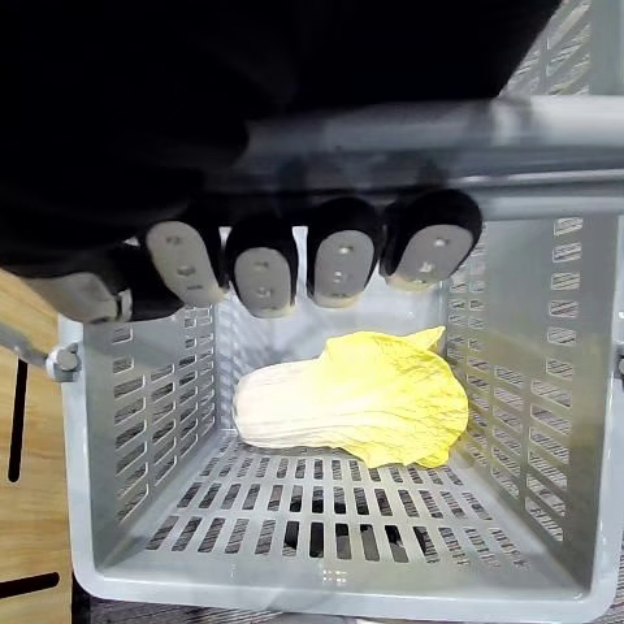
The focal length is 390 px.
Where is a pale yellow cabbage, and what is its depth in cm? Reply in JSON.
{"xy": [355, 398], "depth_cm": 33.1}
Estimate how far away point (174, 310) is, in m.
0.11
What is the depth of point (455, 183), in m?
0.07
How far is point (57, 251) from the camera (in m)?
0.06
